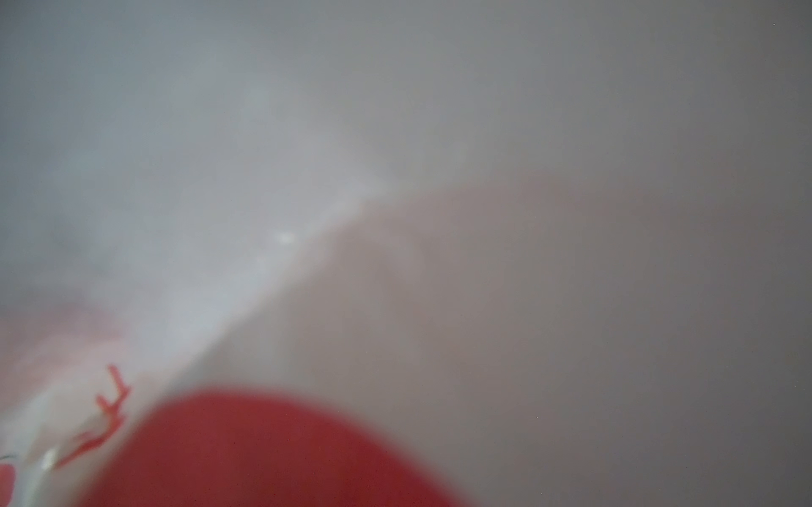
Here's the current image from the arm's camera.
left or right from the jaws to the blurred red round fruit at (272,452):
Left.
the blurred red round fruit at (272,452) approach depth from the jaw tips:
2.1 cm.
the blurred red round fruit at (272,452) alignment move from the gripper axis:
6.4 cm to the left; 4.5 cm down.
